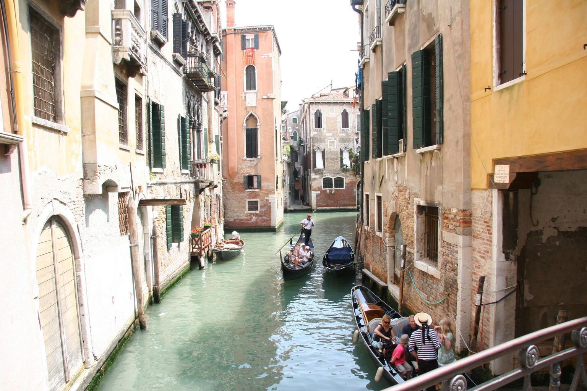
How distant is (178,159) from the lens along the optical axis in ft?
38.7

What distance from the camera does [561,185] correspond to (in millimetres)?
5039

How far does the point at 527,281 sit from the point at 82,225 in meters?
5.37

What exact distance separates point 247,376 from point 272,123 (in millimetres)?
18339

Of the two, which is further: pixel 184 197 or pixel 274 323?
pixel 184 197

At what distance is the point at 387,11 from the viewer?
866 centimetres

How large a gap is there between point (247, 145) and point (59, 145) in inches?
736

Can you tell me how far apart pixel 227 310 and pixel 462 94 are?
6.42 metres

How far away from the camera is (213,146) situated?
1689 centimetres

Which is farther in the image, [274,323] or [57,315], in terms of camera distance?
[274,323]

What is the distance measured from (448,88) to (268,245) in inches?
533

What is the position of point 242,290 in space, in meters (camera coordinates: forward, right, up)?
(11.05, -1.25, -2.35)

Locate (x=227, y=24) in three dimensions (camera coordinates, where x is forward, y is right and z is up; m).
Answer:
(23.88, -3.52, 9.12)

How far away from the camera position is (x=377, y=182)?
33.0 ft

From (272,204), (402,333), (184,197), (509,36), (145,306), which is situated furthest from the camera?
(272,204)

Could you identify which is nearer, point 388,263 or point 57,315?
point 57,315

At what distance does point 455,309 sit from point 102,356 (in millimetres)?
4730

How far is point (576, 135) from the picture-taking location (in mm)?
3566

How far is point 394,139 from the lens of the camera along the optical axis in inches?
318

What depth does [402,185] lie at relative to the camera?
7910mm

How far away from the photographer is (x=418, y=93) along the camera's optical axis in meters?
6.61

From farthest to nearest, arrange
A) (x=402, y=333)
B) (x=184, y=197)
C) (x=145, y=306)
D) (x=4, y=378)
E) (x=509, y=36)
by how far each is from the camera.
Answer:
(x=184, y=197), (x=145, y=306), (x=402, y=333), (x=509, y=36), (x=4, y=378)

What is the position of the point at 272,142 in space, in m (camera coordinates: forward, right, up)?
(23.44, -1.09, 2.79)
